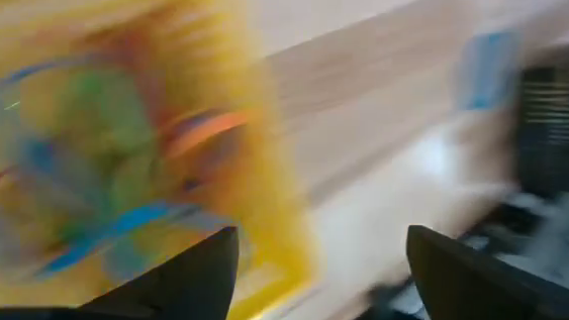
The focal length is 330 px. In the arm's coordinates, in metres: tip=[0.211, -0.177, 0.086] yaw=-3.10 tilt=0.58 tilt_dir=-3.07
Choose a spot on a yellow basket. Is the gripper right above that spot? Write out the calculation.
Yellow basket: pixel (103, 157)
Where the gripper would land: (221, 168)
Offset right in the picture: about -0.057 m
Offset up in the picture: about 0.016 m
Picture right, in the arm's axes = (cos(yaw), sin(yaw)) = (cos(-3.10), sin(-3.10)) = (-0.999, -0.042)
Picture up, in the arm's axes = (-sin(yaw), cos(yaw)) = (0.042, -0.999)
Move = offset right * picture right + offset up * picture up = -0.057 * (-0.999, -0.042) + 0.016 * (0.042, -0.999) = (0.058, -0.014) m
New position = tip + move = (0.211, -0.177) + (0.058, -0.014) = (0.269, -0.191) m
Distance to move = sqrt(0.058^2 + (-0.014)^2) = 0.060 m
Lined up (within 0.02 m)? 0.060 >= 0.02, so no
